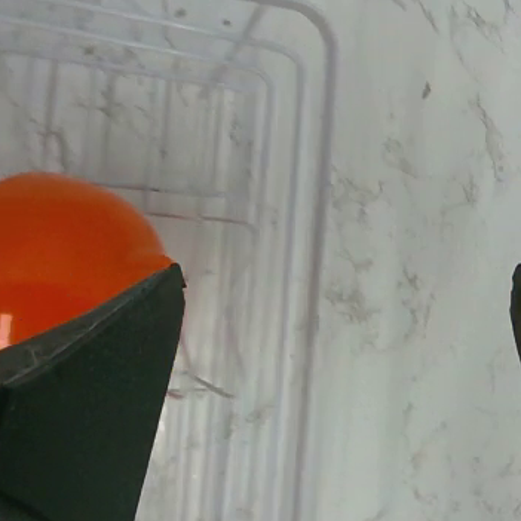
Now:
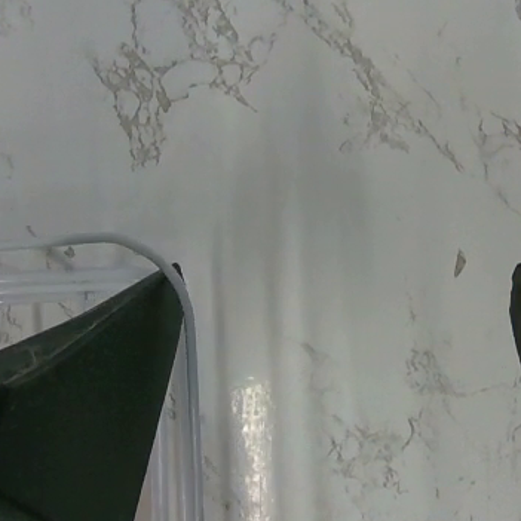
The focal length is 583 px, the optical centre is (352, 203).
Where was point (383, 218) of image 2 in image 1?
[383, 48]
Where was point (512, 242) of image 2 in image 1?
[462, 88]
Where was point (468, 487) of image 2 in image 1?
[410, 238]
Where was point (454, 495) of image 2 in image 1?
[401, 240]
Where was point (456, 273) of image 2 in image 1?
[423, 96]
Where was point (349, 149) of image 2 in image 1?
out of view
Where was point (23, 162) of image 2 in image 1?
out of view
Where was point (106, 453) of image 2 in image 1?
on the gripper
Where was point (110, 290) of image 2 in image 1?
[204, 44]
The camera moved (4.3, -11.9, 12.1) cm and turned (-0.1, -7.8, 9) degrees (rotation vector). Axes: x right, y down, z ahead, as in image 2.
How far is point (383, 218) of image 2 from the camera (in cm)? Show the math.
In image 1: (383, 48)
Lens distortion: small
Without the rotation = (383, 48) rotated by (0.1, 7.8, -9) degrees = (438, 35)
Disparity in y = 35 - 218 = -183 px
Pixels from centre = 35 - 203 = -168 px
Depth = (focal length · move down - pixels from centre · move ahead) / disparity = (583 · (-11.9) - (-168) · 12.1) / (-183) = (-6937.7 - (-2032.8)) / (-183) = -4904.9 / (-183) = 26.8 cm
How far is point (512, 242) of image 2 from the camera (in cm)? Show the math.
In image 1: (462, 88)
Lens distortion: small
Without the rotation = (462, 88) rotated by (0.1, 7.8, -9) degrees = (526, 60)
Disparity in y = 60 - 242 = -182 px
Pixels from centre = 60 - 203 = -143 px
Depth = (focal length · move down - pixels from centre · move ahead) / disparity = (583 · (-11.9) - (-143) · 12.1) / (-182) = (-6937.7 - (-1730.3)) / (-182) = -5207.4 / (-182) = 28.6 cm
